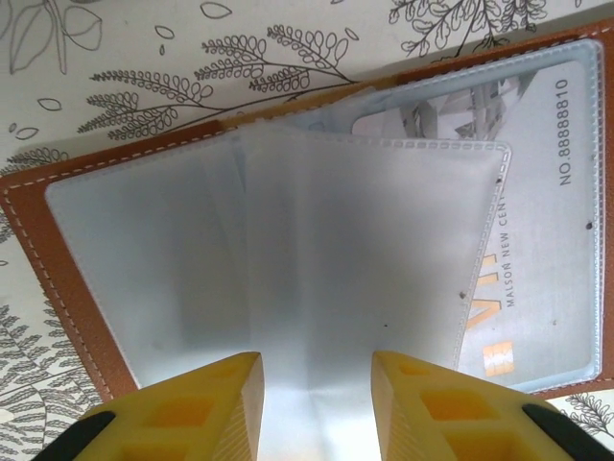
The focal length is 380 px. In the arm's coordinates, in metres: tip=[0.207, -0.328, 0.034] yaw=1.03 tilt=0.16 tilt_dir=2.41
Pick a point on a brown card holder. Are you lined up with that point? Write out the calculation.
Brown card holder: pixel (37, 250)
Spot straight below the gripper: (315, 334)
Gap right in the image ≈ -0.078 m
Gap up in the image ≈ 0.027 m
Image right, in the arm's axes = (cos(yaw), sin(yaw)) = (cos(1.03), sin(1.03)) = (0.515, 0.857)
Image up, in the arm's axes = (-sin(yaw), cos(yaw)) = (-0.857, 0.515)
Move = gap right × image right + gap up × image up = -0.078 × (0.515, 0.857) + 0.027 × (-0.857, 0.515) = (-0.063, -0.053) m
New position = tip + move = (0.207, -0.328) + (-0.063, -0.053) = (0.144, -0.381) m
Distance to move = √((-0.063)² + (-0.053)²) = 0.082 m
Lined up (within 0.02 m)? 0.082 ≥ 0.02, so no
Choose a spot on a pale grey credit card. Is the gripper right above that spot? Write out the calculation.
Pale grey credit card: pixel (548, 241)
Spot straight below the gripper: (315, 334)
Gap right in the image ≈ 0.064 m
Gap up in the image ≈ 0.027 m
Image right, in the arm's axes = (cos(yaw), sin(yaw)) = (cos(1.03), sin(1.03)) = (0.515, 0.857)
Image up, in the arm's axes = (-sin(yaw), cos(yaw)) = (-0.857, 0.515)
Move = gap right × image right + gap up × image up = 0.064 × (0.515, 0.857) + 0.027 × (-0.857, 0.515) = (0.010, 0.069) m
New position = tip + move = (0.207, -0.328) + (0.010, 0.069) = (0.217, -0.259) m
Distance to move = √(0.010² + 0.069²) = 0.070 m
Lined up (within 0.02 m)? 0.070 ≥ 0.02, so no
